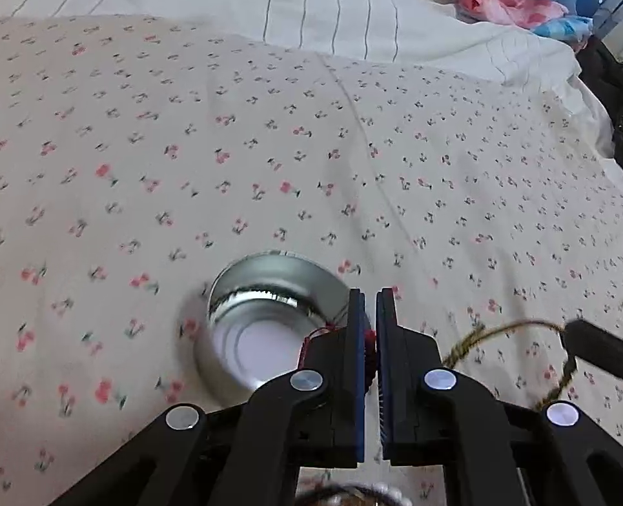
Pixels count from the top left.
(1) How do the round metal tin seen at (263,323) and the cherry-print bedsheet seen at (302,142) compare, which is closer to the camera?
Solution: round metal tin
(2) How do pixel (358,170) and pixel (330,403) compare, which is closer to the camera?
Solution: pixel (330,403)
(3) How do pixel (528,390) and pixel (395,471) compare, which is closer to the camera?
Solution: pixel (395,471)
(4) How do pixel (299,423) and pixel (415,195) compare, which is closer to the camera?
Solution: pixel (299,423)
(5) Say the depth of pixel (423,129). Report lengths in cm. Digits only.
Solution: 45.7
(6) If you stretched a string from the round metal tin seen at (263,323) straight to the cherry-print bedsheet seen at (302,142), how long would it be? Report lengths in cm. Digits only.
Solution: 19.6
